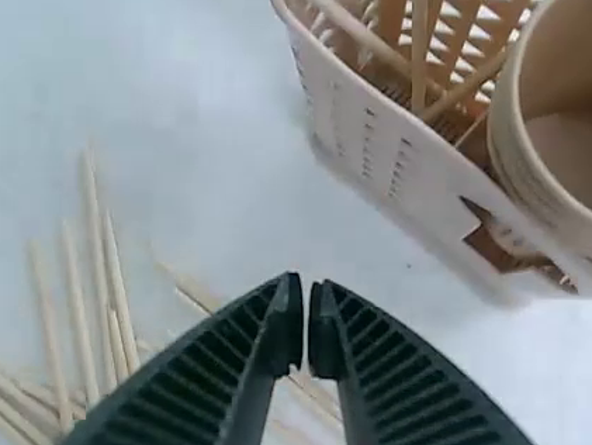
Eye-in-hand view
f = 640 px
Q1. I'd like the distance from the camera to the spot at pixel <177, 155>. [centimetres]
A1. 34.6 centimetres

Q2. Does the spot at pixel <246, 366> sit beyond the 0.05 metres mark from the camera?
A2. Yes

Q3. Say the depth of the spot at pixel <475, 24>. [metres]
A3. 0.249 metres

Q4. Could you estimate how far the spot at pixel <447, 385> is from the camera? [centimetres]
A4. 10.1 centimetres

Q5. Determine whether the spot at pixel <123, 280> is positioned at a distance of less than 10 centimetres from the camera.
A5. No

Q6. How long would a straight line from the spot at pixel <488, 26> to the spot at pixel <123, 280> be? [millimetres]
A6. 217 millimetres

